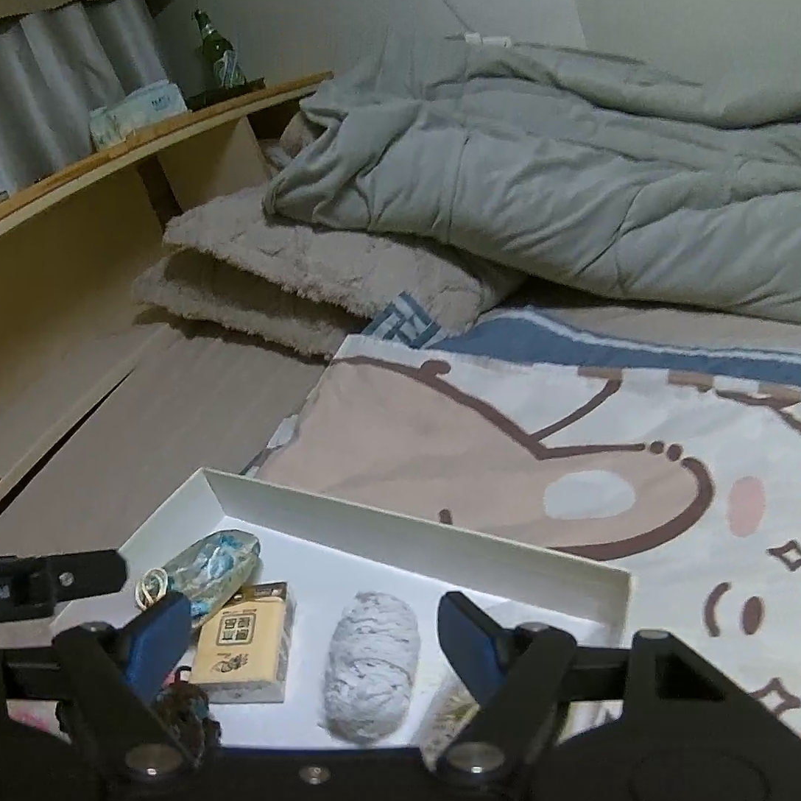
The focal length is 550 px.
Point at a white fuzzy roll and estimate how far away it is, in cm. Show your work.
Location: (374, 650)
Edge pixels: (328, 660), (415, 676)
Apparent size = √((415 - 328)² + (676 - 660)²) = 88 px
True size ≈ 4.6 cm
Depth = focal length × true size / apparent size = 550 × 4.6 / 88 = 28.8 cm
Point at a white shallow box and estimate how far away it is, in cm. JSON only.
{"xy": [333, 551], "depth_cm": 38.2}
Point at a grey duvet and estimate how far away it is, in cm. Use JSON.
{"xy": [615, 178], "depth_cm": 48.1}
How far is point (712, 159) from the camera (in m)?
0.474
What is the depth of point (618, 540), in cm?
31.3
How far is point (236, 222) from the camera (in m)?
0.632
